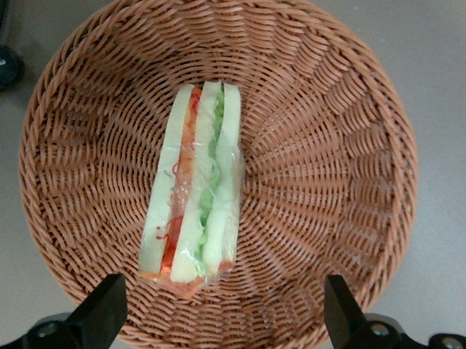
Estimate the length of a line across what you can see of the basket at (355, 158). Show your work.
Real size ≈ 28.6 cm
Opposite edges: (62, 45), (376, 297)
Apparent size = sqrt((376 - 62)^2 + (297 - 45)^2) = 403 px
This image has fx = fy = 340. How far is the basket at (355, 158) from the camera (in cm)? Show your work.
Depth = focal length * real size / apparent size = 340 * 28.6 / 403 = 24.1 cm
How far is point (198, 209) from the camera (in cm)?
19.4
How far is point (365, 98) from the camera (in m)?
0.234
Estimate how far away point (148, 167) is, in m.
0.288
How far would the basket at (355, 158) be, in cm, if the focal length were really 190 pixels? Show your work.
Depth = focal length * real size / apparent size = 190 * 28.6 / 403 = 13.5 cm
